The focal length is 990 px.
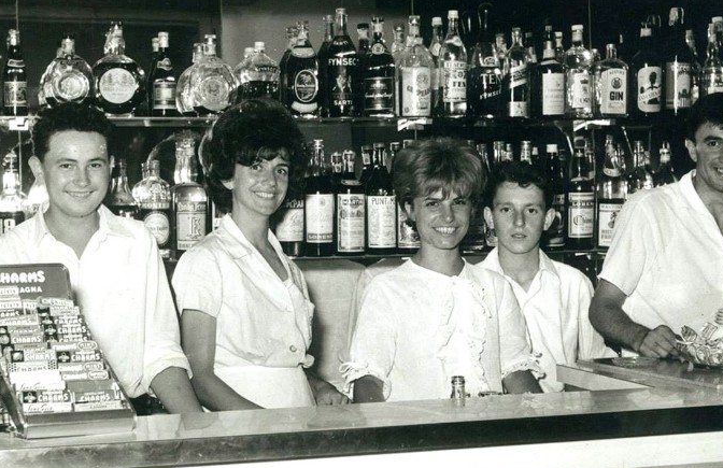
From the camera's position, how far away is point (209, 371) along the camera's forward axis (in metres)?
2.27

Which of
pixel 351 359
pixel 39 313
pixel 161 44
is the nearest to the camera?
pixel 39 313

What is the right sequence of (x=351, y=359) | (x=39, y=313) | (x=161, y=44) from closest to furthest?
(x=39, y=313)
(x=351, y=359)
(x=161, y=44)

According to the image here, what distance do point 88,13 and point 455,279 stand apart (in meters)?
1.64

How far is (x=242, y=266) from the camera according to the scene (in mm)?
2412

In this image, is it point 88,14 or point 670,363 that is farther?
point 88,14

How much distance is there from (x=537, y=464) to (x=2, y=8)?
2.38m

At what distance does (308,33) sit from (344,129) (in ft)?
1.16

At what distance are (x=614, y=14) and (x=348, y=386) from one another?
7.02 feet

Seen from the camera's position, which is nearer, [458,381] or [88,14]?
[458,381]

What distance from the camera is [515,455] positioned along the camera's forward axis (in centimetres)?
159

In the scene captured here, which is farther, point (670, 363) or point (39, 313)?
point (670, 363)

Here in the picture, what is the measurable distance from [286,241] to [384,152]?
0.52 m

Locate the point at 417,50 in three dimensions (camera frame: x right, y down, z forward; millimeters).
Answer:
(194, -633, 3404)

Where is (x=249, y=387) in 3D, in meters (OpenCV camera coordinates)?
(-0.27, 0.37, 2.36)

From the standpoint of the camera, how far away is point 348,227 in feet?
10.7

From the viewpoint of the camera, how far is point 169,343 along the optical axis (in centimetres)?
222

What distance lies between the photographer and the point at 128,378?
2.38 meters

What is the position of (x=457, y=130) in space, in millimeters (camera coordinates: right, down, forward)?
(336, -361, 3460)

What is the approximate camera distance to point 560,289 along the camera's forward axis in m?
2.95

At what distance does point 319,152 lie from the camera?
133 inches

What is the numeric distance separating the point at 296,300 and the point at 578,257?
1.43 meters

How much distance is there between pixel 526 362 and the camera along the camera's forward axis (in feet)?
7.74
